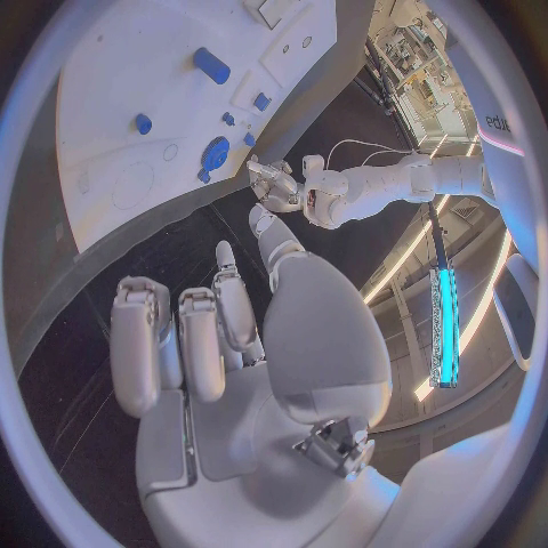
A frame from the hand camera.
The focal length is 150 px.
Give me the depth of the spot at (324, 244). 42.6 inches
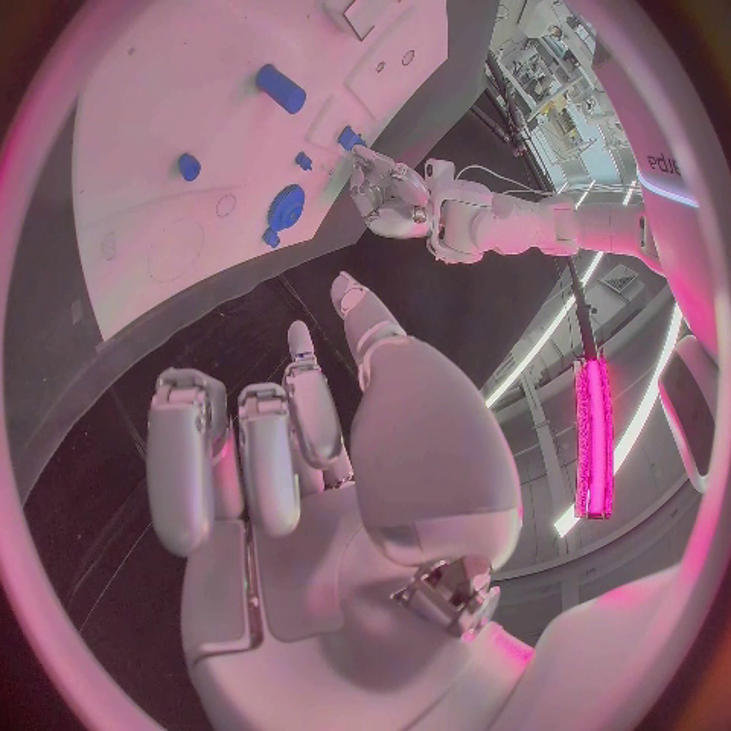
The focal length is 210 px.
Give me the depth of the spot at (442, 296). 40.4 inches
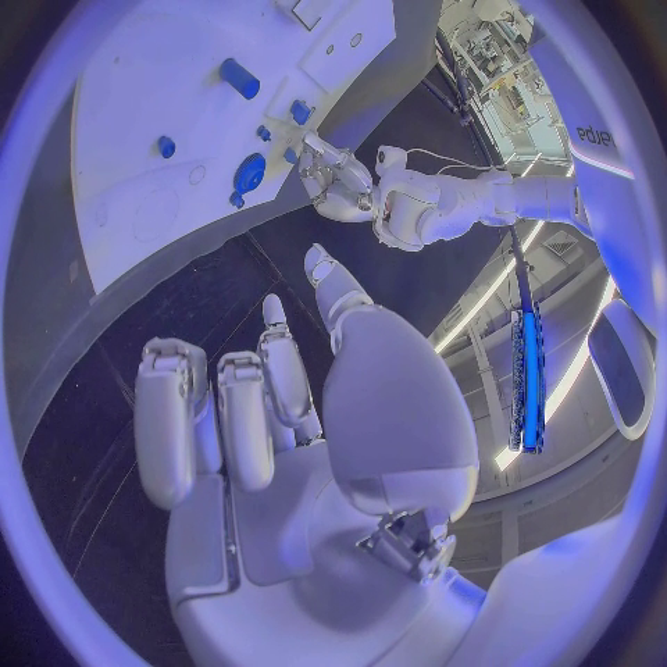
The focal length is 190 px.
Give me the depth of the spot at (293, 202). 22.2 inches
